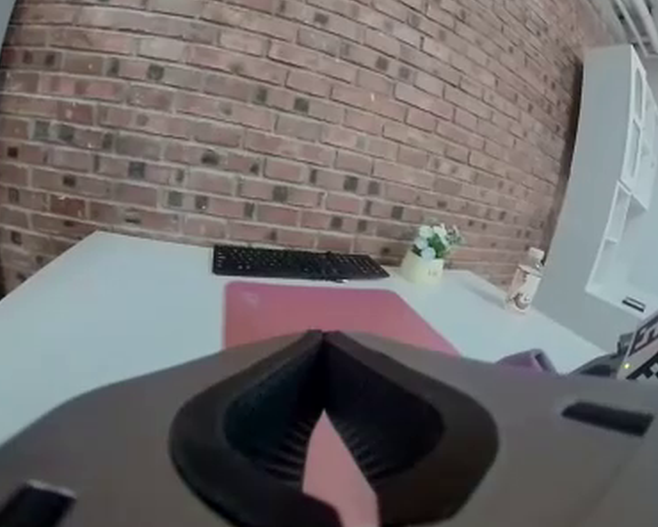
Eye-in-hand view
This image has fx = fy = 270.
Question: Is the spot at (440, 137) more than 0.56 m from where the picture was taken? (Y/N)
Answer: Y.

